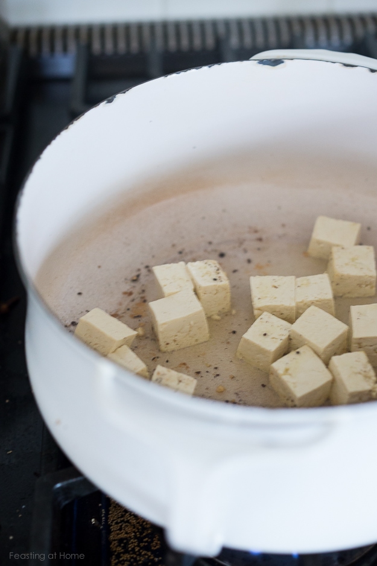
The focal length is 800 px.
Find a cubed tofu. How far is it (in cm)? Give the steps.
Pixel: (301, 378)
Edge pixels: (274, 362), (328, 396)
Span in the image = √((328 − 274)² + (396 − 362)²) = 64 px
True span ≈ 2.4 cm
Distance = focal length × true span / span in the image = 800 × 2.4 / 64 = 30.0 cm
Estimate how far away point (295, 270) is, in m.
0.372
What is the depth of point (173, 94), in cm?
33.7
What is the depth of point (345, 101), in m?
0.349
